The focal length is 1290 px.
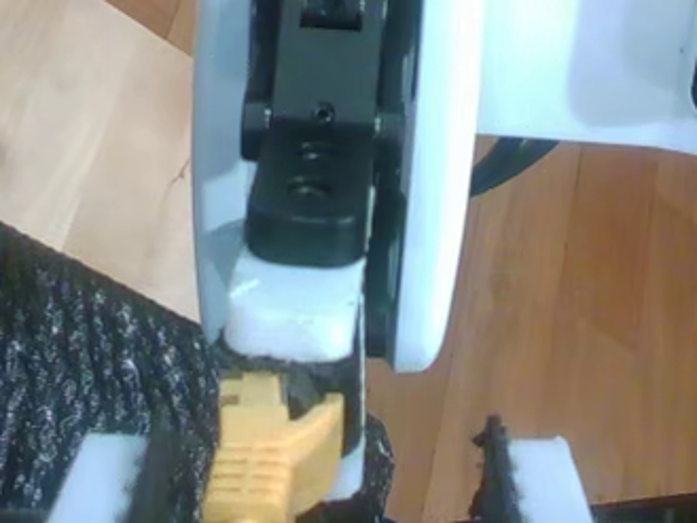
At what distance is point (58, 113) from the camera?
2.160 ft

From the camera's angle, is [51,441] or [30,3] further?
[30,3]

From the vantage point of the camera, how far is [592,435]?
6.675 feet

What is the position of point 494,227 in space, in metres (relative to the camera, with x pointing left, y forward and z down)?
(-0.225, 1.988, -0.052)

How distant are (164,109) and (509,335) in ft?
4.319

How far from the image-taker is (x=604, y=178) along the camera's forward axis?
2194mm

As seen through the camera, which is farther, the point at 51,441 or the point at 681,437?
the point at 681,437

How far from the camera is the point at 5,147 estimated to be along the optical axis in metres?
0.636

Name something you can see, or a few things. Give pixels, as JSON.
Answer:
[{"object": "yellow boot", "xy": [255, 475]}]

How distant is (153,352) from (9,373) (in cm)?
6.6

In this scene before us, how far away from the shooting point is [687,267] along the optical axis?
7.515ft

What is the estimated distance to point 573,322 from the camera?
6.758 feet

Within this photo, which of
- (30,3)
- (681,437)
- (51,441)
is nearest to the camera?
(51,441)

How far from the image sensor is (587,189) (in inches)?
84.88

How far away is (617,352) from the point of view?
2.116 metres

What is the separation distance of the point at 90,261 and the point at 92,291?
120 millimetres

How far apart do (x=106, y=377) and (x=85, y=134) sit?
180 millimetres

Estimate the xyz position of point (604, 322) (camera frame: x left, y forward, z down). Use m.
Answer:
(-0.416, 2.112, 0.099)
